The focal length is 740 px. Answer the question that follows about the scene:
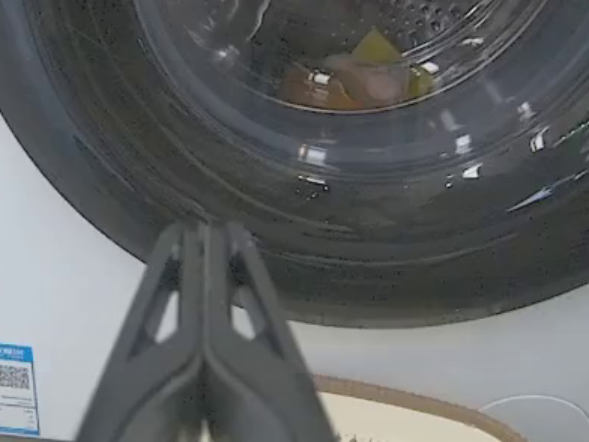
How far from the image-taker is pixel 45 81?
434 mm

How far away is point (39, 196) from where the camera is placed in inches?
20.18

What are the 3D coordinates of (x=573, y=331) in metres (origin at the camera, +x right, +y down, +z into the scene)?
(0.208, 0.083, 0.581)

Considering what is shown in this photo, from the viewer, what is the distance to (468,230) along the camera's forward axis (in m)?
0.48

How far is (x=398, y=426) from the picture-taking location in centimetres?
59.7

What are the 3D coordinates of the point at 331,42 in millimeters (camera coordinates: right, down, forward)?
(24, -118, 491)

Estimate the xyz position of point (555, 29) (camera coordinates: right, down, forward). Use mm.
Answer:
(162, -120, 475)

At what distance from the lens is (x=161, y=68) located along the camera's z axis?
0.47m

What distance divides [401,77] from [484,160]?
7.7cm

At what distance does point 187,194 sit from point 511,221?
0.672 feet

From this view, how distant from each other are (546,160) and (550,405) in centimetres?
25.1

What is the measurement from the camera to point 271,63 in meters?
0.49

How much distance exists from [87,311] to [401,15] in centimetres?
32.2

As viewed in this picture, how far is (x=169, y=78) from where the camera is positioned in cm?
47.5

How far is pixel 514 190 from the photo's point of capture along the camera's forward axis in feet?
1.55

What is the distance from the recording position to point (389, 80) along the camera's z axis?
1.646 feet

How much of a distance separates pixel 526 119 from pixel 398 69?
0.09 meters
